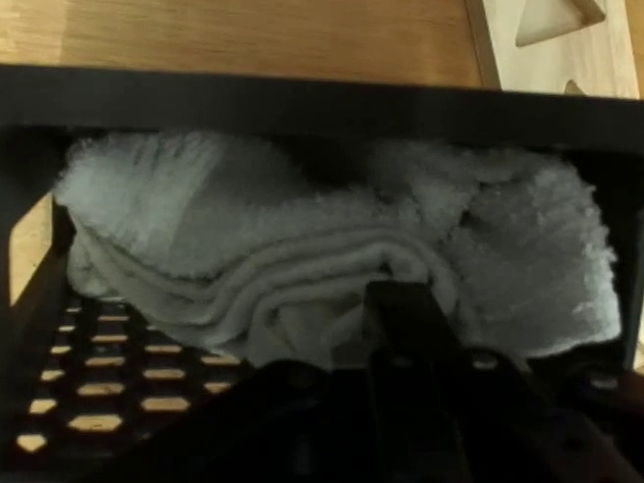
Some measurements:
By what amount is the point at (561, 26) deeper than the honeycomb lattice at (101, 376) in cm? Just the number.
9.4
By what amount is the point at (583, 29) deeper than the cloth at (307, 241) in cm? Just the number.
8.9
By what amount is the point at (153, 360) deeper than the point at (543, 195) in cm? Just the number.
2.5
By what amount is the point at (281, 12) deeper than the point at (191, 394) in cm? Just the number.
7.9
